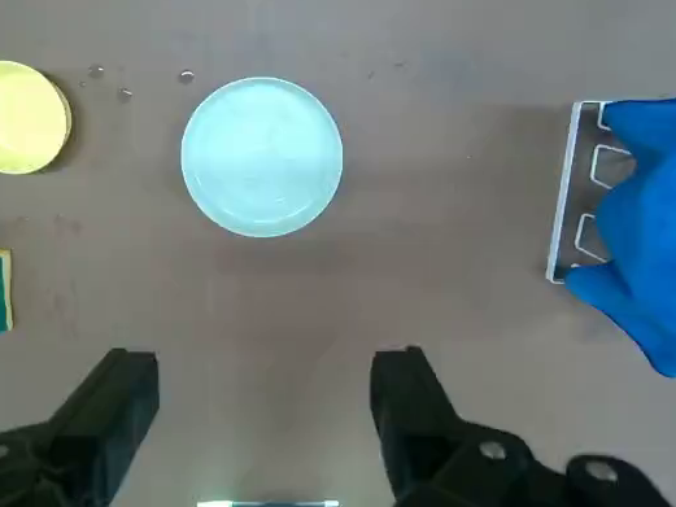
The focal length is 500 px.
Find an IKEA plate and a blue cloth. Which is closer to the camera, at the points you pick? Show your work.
IKEA plate: pixel (262, 156), depth ≈ 58.7 cm
Blue cloth: pixel (659, 222), depth ≈ 46.4 cm
Compare the depths: 46.4 < 58.7
Closer: blue cloth
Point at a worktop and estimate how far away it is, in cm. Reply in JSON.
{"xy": [426, 0], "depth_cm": 55.9}
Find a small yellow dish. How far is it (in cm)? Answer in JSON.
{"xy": [11, 117], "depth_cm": 56.4}
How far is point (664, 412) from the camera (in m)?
0.690
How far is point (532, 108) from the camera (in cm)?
58.9
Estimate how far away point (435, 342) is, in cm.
65.3
